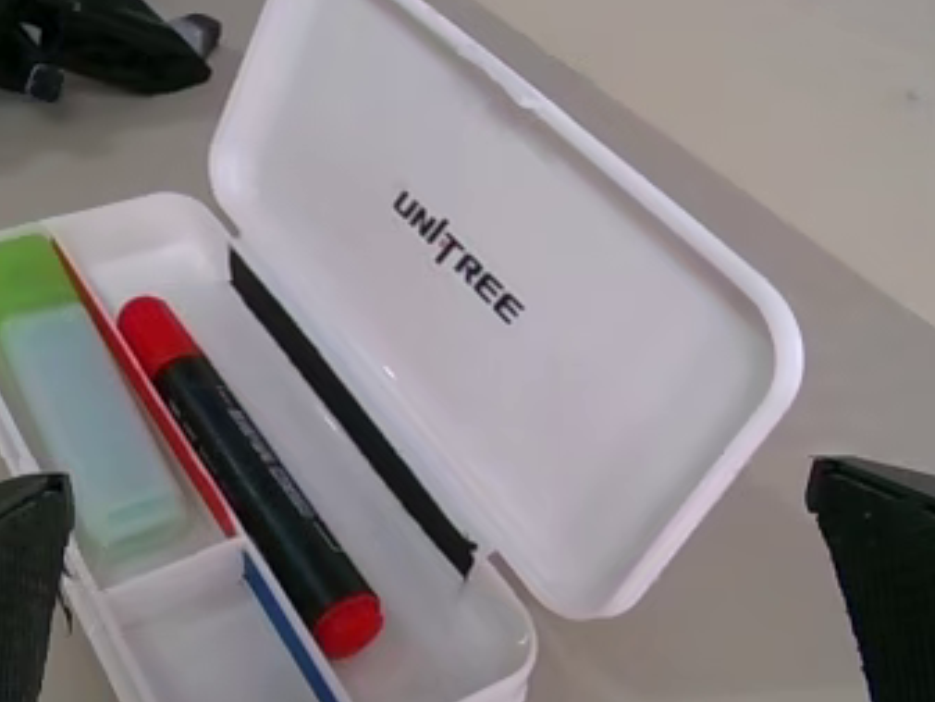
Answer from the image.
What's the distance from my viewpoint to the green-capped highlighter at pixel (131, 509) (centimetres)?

26.5 centimetres.

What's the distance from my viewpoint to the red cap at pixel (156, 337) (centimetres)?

30.2 centimetres.

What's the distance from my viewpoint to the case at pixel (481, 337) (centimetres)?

27.0 centimetres.

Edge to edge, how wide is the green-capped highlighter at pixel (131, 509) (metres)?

0.026 metres.

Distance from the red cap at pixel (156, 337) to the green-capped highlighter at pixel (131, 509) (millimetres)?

58 millimetres.

